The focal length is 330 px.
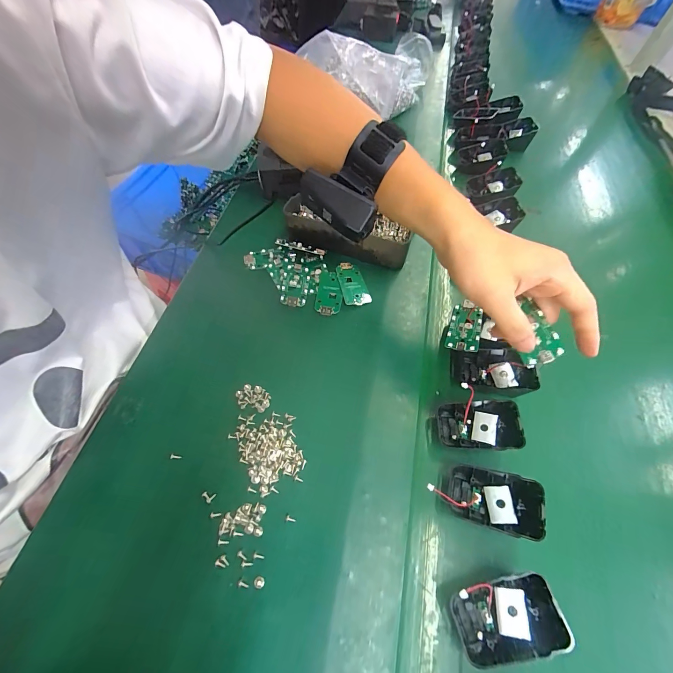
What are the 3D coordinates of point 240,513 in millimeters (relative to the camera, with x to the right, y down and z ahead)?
(-79, 146, 270)

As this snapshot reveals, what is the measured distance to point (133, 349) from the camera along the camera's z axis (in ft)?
1.17

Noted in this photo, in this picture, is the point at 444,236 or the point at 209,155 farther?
the point at 209,155

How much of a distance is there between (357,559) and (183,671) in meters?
0.14

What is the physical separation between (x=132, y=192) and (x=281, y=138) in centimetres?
46.8

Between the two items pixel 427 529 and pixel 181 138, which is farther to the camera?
pixel 427 529

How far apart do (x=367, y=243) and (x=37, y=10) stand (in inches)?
11.74

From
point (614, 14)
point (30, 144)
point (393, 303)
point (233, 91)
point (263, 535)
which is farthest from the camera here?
point (614, 14)

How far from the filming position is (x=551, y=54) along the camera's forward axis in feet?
3.55

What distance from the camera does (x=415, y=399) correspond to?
334mm

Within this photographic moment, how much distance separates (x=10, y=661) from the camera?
252 millimetres

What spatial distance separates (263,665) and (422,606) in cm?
12.1

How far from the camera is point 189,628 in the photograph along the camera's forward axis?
24.1cm

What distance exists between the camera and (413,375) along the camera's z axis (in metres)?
0.34

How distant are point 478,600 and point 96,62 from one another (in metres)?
0.43

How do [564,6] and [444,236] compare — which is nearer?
[444,236]

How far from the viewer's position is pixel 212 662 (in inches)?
8.98

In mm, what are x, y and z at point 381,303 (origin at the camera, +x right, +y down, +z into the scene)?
(53, -38, 382)

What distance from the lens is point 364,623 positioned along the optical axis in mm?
237

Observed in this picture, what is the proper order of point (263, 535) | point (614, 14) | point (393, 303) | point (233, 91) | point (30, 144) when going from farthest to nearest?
point (614, 14), point (393, 303), point (263, 535), point (233, 91), point (30, 144)

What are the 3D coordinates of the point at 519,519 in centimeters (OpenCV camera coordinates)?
(14.6, 14.6, 26.0)

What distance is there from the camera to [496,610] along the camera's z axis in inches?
9.35

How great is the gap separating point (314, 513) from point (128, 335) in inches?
10.73
